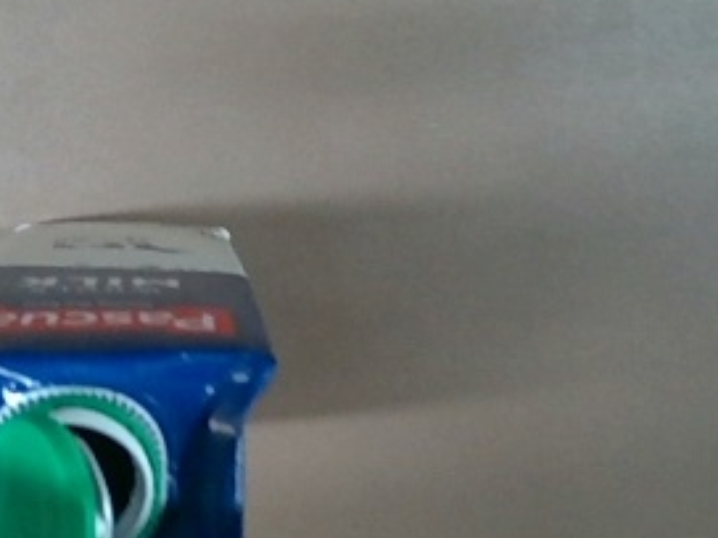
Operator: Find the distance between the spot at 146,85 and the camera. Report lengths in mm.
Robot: Looking through the camera, the spot at 146,85 is about 347 millimeters away.
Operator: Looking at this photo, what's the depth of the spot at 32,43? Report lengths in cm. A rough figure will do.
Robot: In camera coordinates, the spot at 32,43 has a depth of 34 centimeters.
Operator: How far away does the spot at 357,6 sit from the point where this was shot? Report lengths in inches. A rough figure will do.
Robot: Measured from the camera, the spot at 357,6 is 14 inches away.
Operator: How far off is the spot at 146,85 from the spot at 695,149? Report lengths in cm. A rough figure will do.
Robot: The 3D distance between the spot at 695,149 and the spot at 146,85 comes to 20 centimeters.
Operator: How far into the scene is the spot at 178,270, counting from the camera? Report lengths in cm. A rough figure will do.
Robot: From the lens, the spot at 178,270 is about 24 centimeters away.
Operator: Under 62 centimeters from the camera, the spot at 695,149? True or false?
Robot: true
